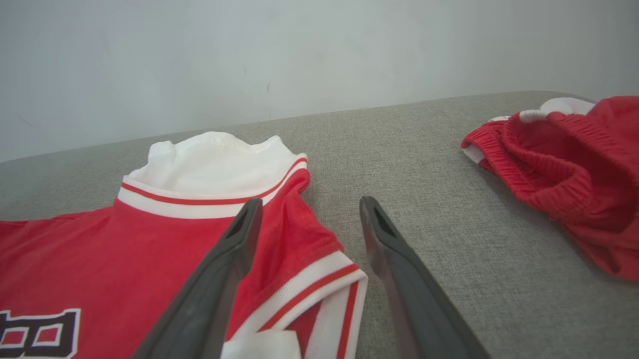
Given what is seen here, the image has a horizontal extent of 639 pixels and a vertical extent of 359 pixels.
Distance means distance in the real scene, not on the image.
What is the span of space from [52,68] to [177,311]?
2.143 feet

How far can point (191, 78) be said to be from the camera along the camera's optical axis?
0.435 metres

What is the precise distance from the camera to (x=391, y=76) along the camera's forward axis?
41.6cm

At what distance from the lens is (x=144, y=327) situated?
0.383 ft

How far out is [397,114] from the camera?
0.891ft

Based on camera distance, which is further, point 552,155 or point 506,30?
point 506,30

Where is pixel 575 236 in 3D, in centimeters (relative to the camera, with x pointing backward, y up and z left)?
(-12.0, -2.0, -13.2)

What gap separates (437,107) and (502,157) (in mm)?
145

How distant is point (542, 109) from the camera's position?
0.149 metres

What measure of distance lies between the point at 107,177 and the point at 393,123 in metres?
0.292

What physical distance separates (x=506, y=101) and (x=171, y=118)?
0.556 meters

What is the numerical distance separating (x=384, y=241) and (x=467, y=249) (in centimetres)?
7.4

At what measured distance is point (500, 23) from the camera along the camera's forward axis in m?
0.357

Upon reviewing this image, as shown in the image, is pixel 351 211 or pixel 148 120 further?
pixel 148 120

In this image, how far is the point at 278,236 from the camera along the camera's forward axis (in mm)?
140

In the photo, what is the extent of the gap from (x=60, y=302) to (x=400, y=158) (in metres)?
0.240

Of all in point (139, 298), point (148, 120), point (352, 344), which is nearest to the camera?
point (352, 344)

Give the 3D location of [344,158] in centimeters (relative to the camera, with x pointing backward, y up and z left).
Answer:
(-20.6, 3.3, -2.1)

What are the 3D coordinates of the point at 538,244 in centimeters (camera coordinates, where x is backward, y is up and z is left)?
(-12.5, -2.4, -11.6)

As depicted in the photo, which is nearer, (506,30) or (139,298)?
(139,298)

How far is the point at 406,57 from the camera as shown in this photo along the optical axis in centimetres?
39.6

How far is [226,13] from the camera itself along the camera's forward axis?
1.227ft

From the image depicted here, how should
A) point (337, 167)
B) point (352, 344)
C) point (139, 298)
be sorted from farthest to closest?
1. point (337, 167)
2. point (139, 298)
3. point (352, 344)
